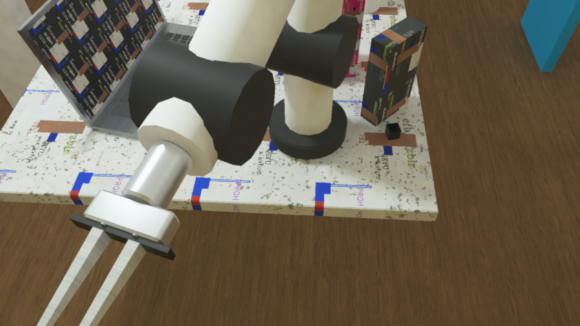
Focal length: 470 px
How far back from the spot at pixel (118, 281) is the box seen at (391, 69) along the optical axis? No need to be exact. 38 cm
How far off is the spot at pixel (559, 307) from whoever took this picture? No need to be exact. 147 cm
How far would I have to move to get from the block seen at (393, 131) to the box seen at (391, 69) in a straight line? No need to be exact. 12 cm
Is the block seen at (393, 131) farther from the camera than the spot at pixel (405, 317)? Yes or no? No
